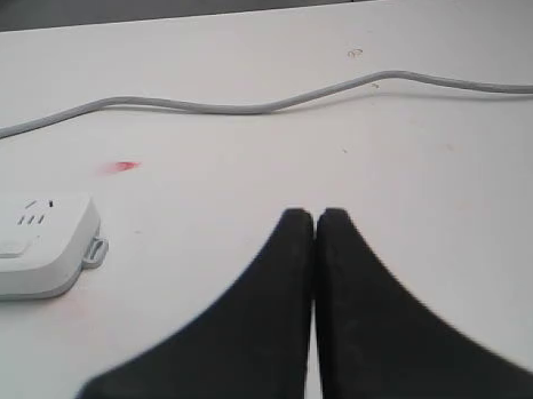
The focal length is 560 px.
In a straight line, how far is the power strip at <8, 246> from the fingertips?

about 11.2 in

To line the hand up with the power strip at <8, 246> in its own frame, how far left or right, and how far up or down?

left: 6.9 in; down: 4.5 in

